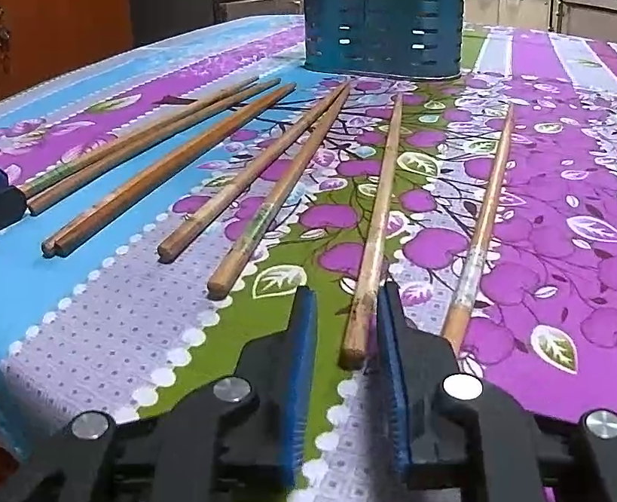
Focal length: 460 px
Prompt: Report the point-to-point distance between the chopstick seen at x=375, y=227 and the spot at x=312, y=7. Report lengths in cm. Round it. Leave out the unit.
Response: 28

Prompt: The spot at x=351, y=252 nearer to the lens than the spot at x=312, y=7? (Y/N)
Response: Y

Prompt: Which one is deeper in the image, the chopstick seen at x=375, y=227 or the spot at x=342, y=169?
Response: spot at x=342, y=169

